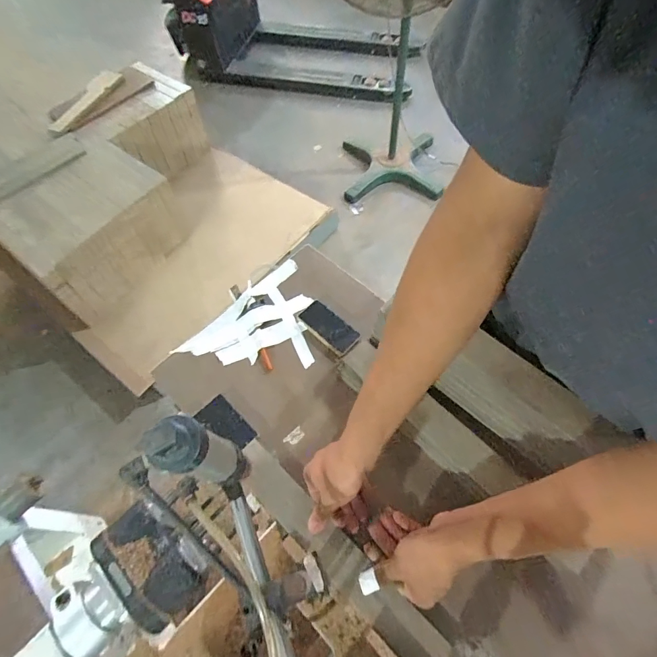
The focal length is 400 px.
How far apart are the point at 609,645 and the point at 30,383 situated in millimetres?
1850

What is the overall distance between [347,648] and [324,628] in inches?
1.50

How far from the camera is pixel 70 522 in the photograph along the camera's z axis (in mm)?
844

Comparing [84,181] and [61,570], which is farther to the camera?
[84,181]

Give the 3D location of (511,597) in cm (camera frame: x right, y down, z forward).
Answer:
(23.0, 33.9, 50.2)

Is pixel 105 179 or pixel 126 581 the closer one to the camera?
pixel 126 581

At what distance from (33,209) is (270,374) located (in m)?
1.196

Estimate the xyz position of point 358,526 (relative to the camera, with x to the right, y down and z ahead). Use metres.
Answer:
(0.040, 0.265, 0.533)

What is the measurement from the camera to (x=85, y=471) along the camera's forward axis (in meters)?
1.408

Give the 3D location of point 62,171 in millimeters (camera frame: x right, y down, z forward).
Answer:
(-966, -573, 1452)

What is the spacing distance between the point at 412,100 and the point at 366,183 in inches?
25.30

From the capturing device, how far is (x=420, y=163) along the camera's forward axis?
2.371 metres

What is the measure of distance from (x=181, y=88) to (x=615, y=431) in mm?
2024

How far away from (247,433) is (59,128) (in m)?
1.628

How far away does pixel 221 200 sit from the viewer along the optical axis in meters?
1.741

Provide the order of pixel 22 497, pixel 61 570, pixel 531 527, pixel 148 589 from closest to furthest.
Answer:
1. pixel 531 527
2. pixel 148 589
3. pixel 22 497
4. pixel 61 570

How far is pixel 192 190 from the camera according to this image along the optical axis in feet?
5.499

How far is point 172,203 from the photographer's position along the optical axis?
5.119 feet

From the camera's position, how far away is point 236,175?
2.113 meters

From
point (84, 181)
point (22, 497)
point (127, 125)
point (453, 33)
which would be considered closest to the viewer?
point (453, 33)

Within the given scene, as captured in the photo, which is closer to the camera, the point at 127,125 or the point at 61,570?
the point at 61,570

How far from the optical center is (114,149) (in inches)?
62.37

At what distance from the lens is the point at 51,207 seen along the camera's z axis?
4.496 feet
